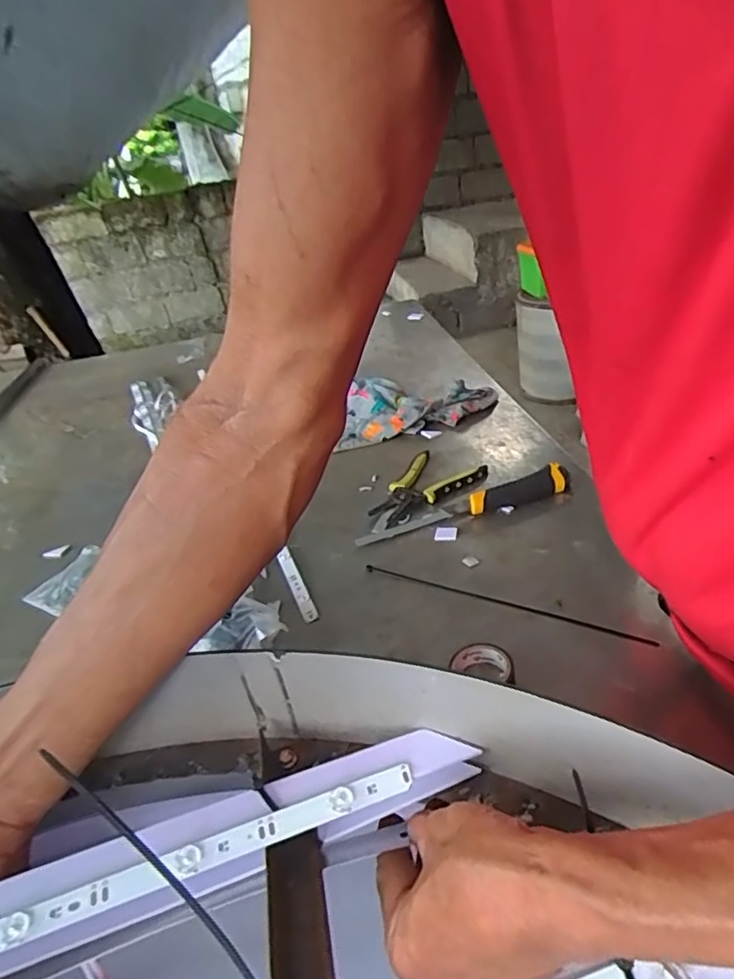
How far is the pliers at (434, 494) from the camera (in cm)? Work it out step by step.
Edge pixels: (373, 518), (483, 464)
Real size across the line of sight: about 15.8 cm
Size in pixels = sqrt((483 - 373)^2 + (518 - 464)^2) = 123 px
Focal length: about 590 px
Distance from the camera = focal length * real size / size in pixels = 590 * 15.8 / 123 = 75.8 cm
